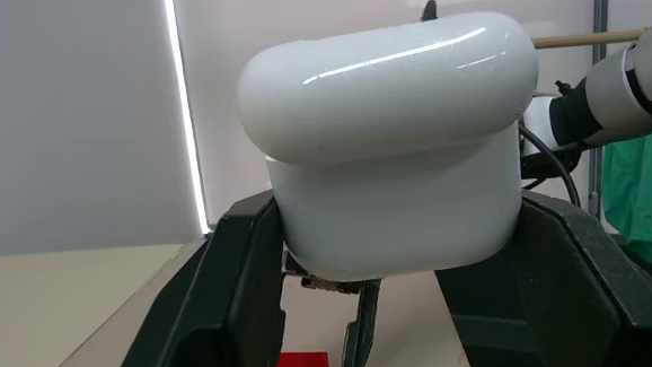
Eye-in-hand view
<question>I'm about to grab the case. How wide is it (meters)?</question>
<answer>about 0.048 meters</answer>
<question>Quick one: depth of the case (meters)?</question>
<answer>about 0.076 meters</answer>
